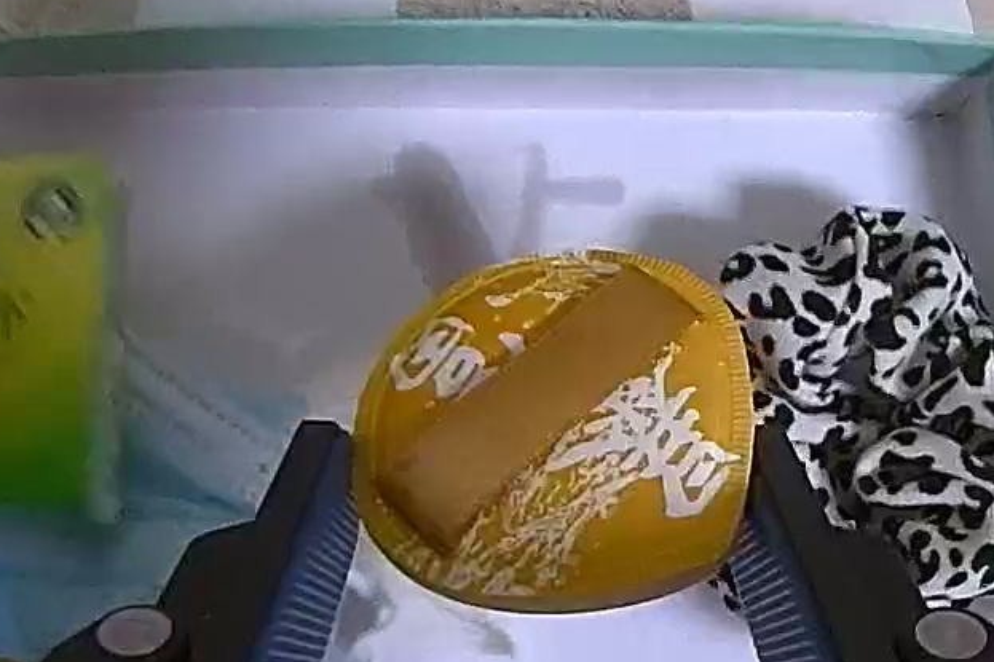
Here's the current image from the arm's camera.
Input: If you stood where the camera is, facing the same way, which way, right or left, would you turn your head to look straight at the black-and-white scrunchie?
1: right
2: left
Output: 1: right
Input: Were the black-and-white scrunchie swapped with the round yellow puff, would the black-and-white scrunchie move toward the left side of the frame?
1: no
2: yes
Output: 2: yes
